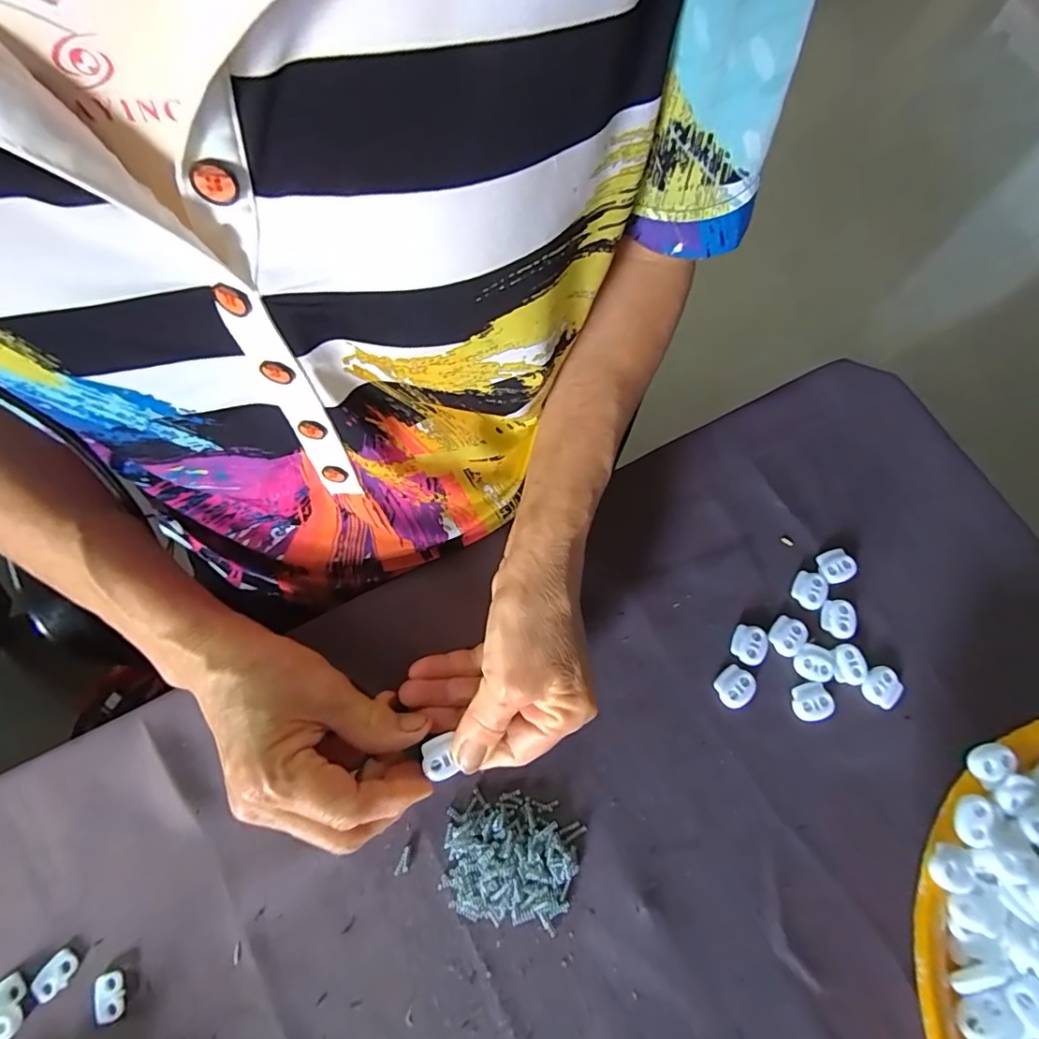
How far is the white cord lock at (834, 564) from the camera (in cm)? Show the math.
Opposite edges: (820, 574), (853, 558)
Physical span ≈ 2.2 cm
Apparent span = √((853 - 820)² + (574 - 558)²) = 37 px
Focal length ≈ 530 px
Depth = focal length · physical span / apparent span = 530 · 2.2 / 37 = 31.5 cm
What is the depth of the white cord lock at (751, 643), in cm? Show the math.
Opposite edges: (749, 625), (749, 666)
Physical span ≈ 2.4 cm
Apparent span = 666 - 625 = 41 px
Depth = focal length · physical span / apparent span = 530 · 2.4 / 41 = 31.0 cm
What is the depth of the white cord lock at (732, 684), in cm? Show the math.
Opposite edges: (751, 673), (721, 702)
Physical span ≈ 2.3 cm
Apparent span = √((751 - 721)² + (702 - 673)²) = 42 px
Depth = focal length · physical span / apparent span = 530 · 2.3 / 42 = 29.0 cm
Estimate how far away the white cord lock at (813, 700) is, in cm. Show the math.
Opposite edges: (790, 702), (834, 702)
Physical span ≈ 2.5 cm
Apparent span = 834 - 790 = 44 px
Depth = focal length · physical span / apparent span = 530 · 2.5 / 44 = 30.1 cm
